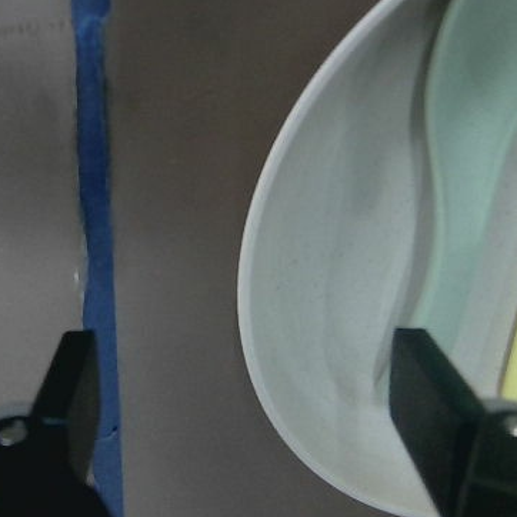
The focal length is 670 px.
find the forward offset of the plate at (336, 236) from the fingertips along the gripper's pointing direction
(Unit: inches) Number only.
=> 2
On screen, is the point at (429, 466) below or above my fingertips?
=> below
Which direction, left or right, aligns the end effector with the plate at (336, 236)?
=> right
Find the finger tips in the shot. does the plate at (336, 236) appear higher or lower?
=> higher
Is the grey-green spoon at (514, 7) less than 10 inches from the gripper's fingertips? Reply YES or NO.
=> YES
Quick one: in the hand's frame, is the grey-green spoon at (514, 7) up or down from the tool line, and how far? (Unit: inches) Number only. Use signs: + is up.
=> 3
